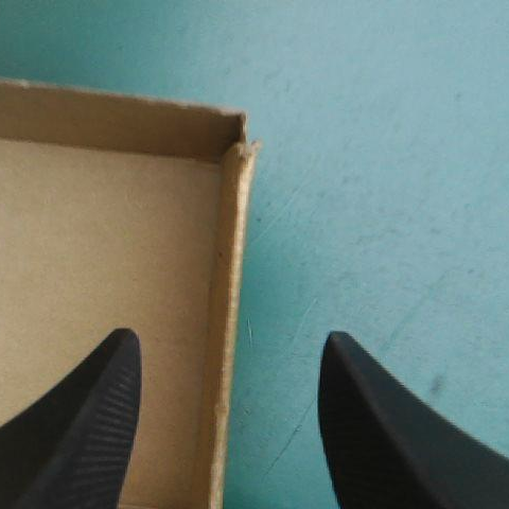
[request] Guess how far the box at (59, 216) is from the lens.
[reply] The depth is 25.6 cm.
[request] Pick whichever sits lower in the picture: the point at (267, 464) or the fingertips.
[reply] In the picture, the point at (267, 464) appears lower than the fingertips.
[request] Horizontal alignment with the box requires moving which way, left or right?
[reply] Left, that's it.
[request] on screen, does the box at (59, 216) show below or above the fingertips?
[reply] The box at (59, 216) appears above the fingertips in the frame.
